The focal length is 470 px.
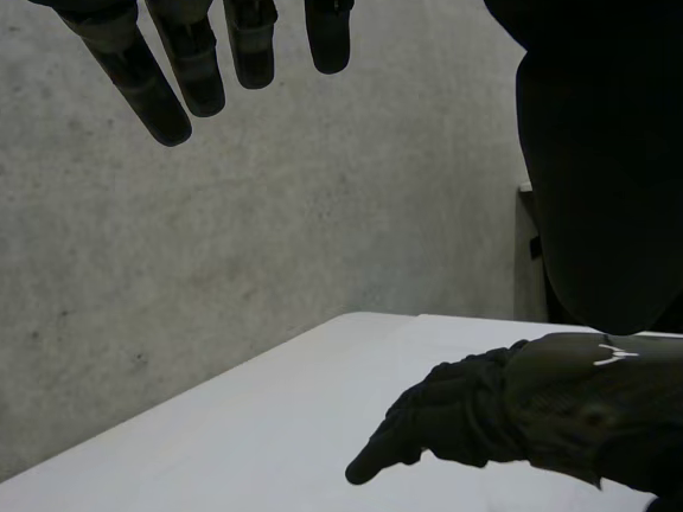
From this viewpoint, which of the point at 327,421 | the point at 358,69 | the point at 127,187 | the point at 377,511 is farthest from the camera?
the point at 358,69

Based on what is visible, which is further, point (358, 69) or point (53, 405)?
point (358, 69)

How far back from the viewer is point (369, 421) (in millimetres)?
527

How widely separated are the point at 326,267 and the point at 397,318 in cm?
17.7

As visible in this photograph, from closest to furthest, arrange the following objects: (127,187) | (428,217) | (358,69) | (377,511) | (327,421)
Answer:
(377,511) < (327,421) < (127,187) < (358,69) < (428,217)

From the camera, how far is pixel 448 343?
0.726m

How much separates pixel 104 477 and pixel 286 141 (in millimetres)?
605

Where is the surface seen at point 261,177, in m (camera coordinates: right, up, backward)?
(-0.143, 0.141, -0.830)

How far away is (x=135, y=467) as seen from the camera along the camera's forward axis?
1.701 ft

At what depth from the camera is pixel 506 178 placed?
159.8cm

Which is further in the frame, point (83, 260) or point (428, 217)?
point (428, 217)

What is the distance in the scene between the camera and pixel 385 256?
1.096 meters

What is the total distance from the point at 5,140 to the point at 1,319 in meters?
0.215

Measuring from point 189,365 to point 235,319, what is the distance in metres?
0.107

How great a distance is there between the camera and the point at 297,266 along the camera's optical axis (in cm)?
89.2

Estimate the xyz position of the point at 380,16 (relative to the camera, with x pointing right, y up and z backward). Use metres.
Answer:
(0.090, 0.563, -1.080)

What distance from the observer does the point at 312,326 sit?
3.034 feet

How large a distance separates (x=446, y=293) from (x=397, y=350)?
60.2 cm

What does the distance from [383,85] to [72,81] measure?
26.95 inches

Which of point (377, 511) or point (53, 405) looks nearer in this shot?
point (377, 511)

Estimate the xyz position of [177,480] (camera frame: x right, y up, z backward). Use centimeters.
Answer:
(-16.9, -23.1, -47.8)

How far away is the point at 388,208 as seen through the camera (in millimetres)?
1103

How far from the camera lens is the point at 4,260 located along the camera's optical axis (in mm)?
554
